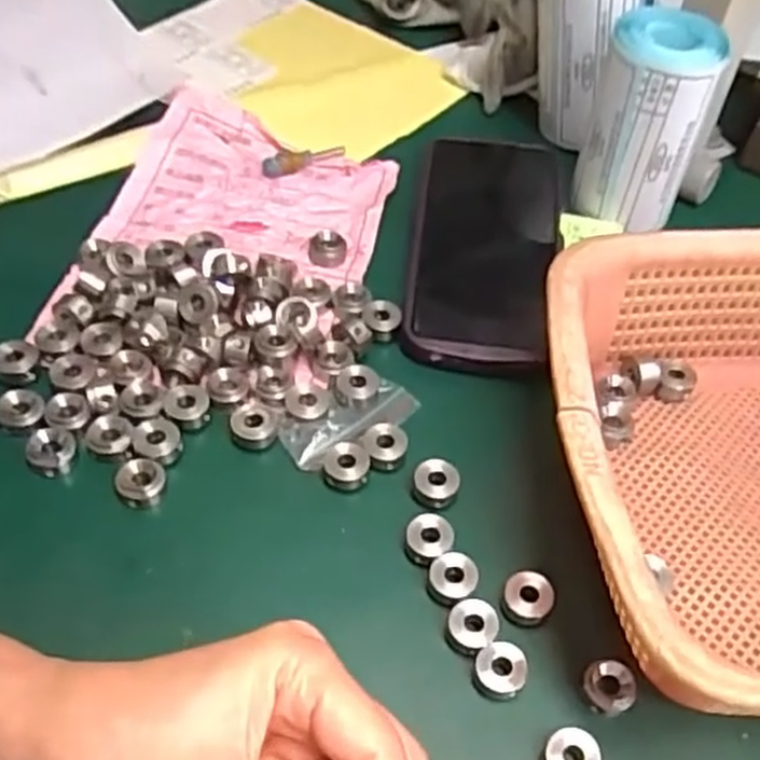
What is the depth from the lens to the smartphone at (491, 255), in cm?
44.0
